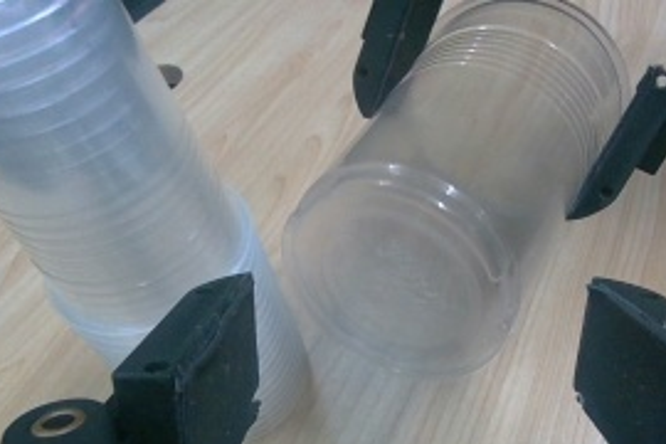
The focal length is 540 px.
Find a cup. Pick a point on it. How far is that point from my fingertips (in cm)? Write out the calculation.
Where the fingertips would meet: at (415, 332), depth: about 11.4 cm
Cup: at (418, 228), depth: about 11.3 cm
Forward = object depth - fingertip depth = 11.3 - 11.4 = -0.1 cm
Right of the fingertips: about 0.1 cm
Down from the fingertips: about -2.2 cm
Distance = sqrt(forward^2 + right^2 + down^2) = sqrt((-0.1)^2 + 0.1^2 + (-2.2)^2) = 2.2 cm
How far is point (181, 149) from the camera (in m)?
0.148
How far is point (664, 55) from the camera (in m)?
0.368
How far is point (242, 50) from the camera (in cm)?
44.2
